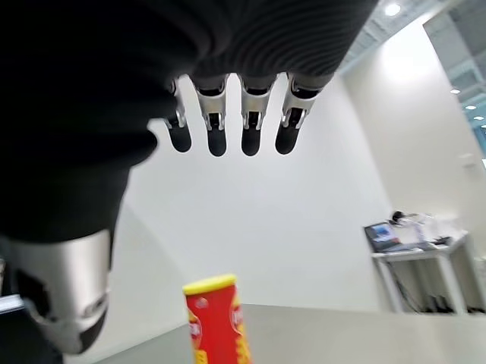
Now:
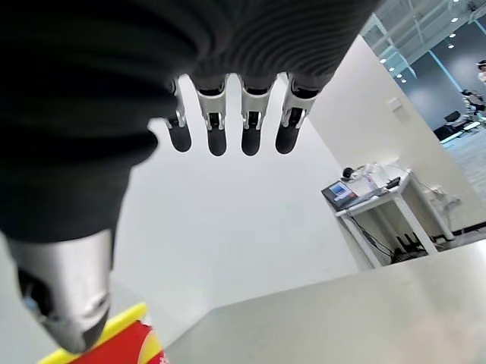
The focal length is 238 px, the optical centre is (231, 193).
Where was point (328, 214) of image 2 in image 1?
[363, 253]
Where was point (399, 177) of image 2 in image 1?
[450, 237]
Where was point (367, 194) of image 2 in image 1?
[411, 244]
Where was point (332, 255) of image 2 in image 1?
[357, 293]
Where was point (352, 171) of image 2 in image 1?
[403, 216]
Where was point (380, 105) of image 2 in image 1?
[451, 157]
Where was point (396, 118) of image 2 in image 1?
[466, 176]
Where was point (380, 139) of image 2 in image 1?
[442, 192]
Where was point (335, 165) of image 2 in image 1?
[385, 205]
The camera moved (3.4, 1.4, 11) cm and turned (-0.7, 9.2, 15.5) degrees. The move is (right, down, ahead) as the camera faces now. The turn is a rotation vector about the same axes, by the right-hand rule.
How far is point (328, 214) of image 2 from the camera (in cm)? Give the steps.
Same point in image 1: (363, 253)
Lens distortion: small
Without the rotation = (363, 253) rotated by (0.7, -9.2, -15.5) degrees = (327, 216)
Disparity in y = 216 - 214 = 2 px, too small to triangulate
Depth by eye ≈ 158.0 cm
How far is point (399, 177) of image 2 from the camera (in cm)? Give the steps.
Same point in image 1: (450, 237)
Lens distortion: small
Without the rotation = (450, 237) rotated by (0.7, -9.2, -15.5) degrees = (391, 181)
Disparity in x = 391 - 399 = -8 px, too small to triangulate
Depth by eye ≈ 147.9 cm
